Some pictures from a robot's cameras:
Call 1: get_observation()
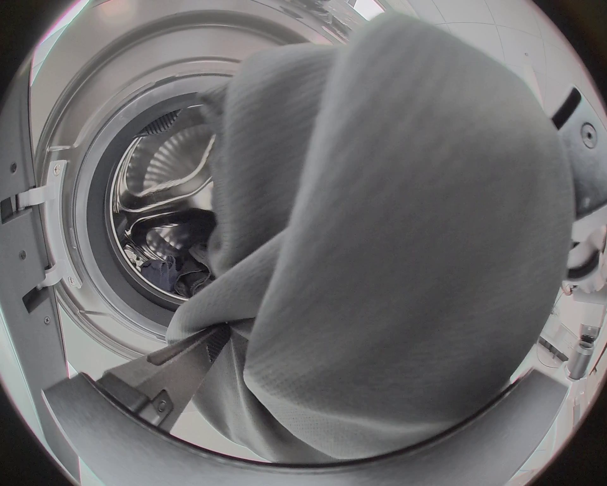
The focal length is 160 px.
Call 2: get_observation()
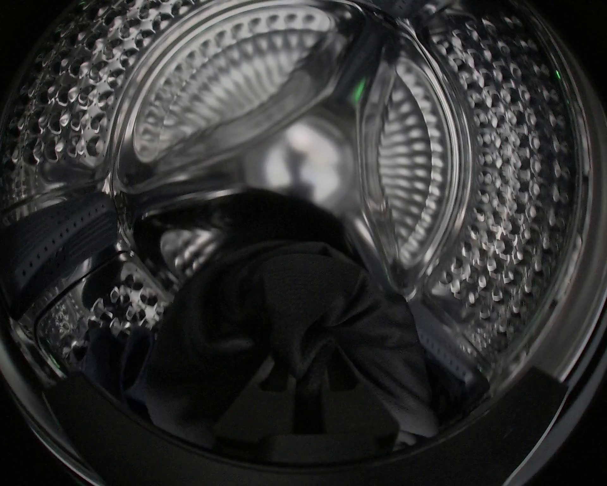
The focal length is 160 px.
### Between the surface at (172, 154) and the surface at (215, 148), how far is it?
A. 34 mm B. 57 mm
B

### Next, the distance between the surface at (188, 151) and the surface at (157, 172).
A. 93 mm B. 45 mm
B

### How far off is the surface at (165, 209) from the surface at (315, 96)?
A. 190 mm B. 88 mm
A

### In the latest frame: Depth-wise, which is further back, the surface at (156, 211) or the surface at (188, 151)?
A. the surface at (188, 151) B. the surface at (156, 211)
B

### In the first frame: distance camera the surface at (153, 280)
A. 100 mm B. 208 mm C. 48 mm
B

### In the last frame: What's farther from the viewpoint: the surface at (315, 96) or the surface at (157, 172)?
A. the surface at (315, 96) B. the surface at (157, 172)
B

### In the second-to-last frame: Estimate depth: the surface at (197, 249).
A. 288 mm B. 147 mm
A

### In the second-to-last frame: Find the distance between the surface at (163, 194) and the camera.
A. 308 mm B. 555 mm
A

